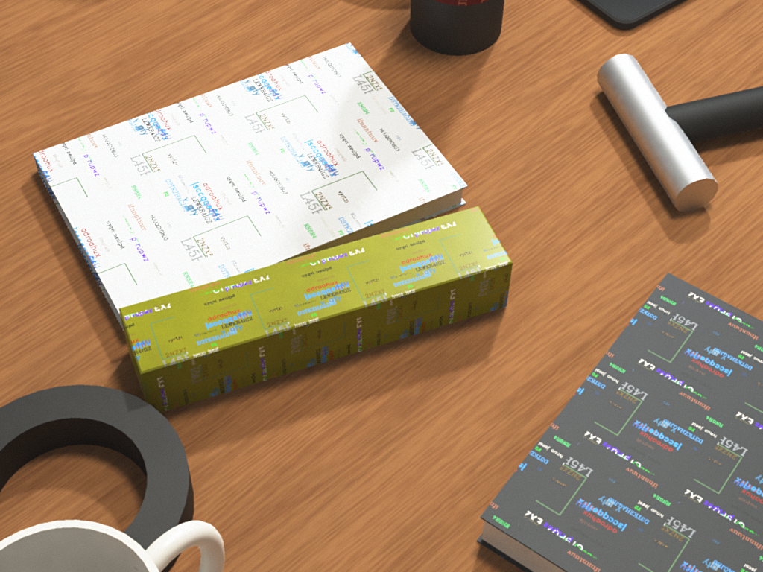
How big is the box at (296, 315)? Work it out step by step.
True span ≈ 19.8 cm
Opposite edges: (132, 362), (508, 255)
Span in pixels = √((508 − 132)² + (362 − 255)²) = 391 px
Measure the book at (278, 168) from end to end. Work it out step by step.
True span ≈ 20.9 cm
Opposite edges: (76, 242), (413, 120)
Span in pixels = √((413 − 76)² + (242 − 120)²) = 358 px
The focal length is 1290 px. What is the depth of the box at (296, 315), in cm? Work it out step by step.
Depth = focal length × true span ÷ span in pixels = 1290 × 19.8 ÷ 391 = 65.3 cm
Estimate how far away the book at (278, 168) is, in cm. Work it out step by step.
Depth = focal length × true span ÷ span in pixels = 1290 × 20.9 ÷ 358 = 75.3 cm
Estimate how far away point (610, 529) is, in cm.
58.2
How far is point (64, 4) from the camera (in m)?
0.850
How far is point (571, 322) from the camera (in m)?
0.686
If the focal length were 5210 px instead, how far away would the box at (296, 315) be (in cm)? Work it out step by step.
Depth = focal length × true span ÷ span in pixels = 5210 × 19.8 ÷ 391 = 263.8 cm
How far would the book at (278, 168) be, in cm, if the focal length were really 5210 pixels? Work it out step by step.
Depth = focal length × true span ÷ span in pixels = 5210 × 20.9 ÷ 358 = 304.2 cm
